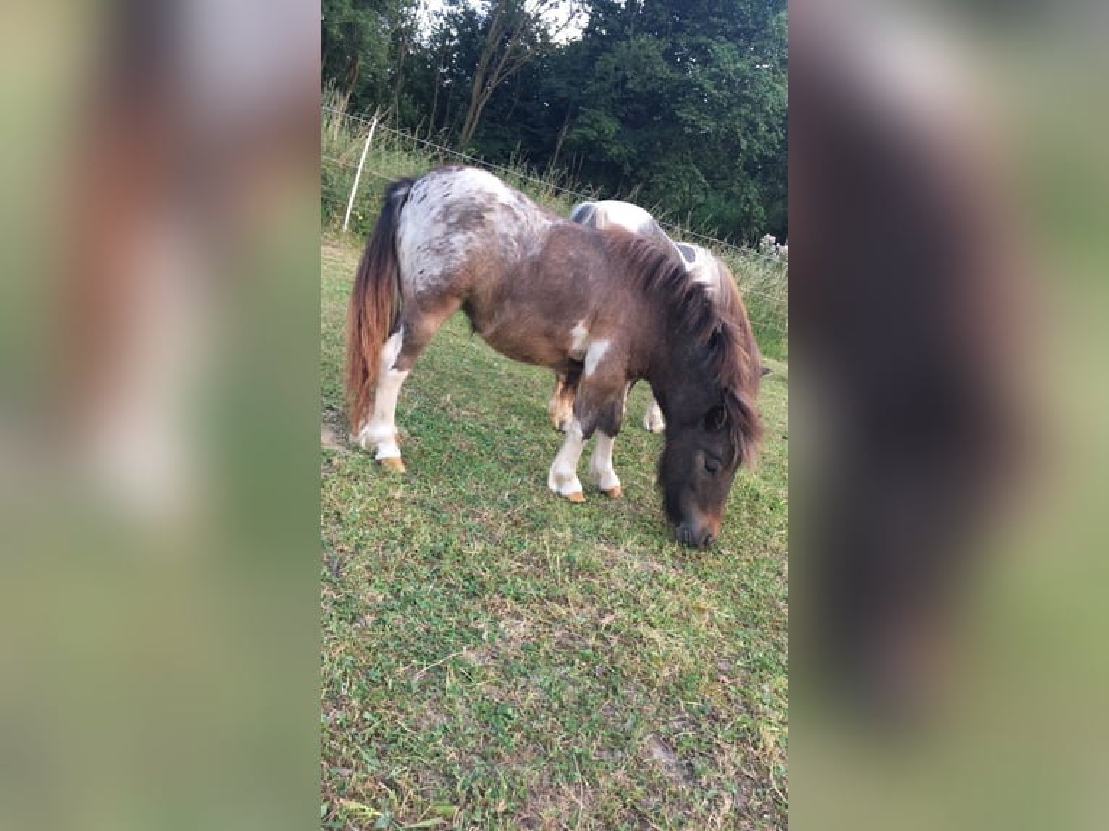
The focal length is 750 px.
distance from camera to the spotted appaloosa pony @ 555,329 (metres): 2.32
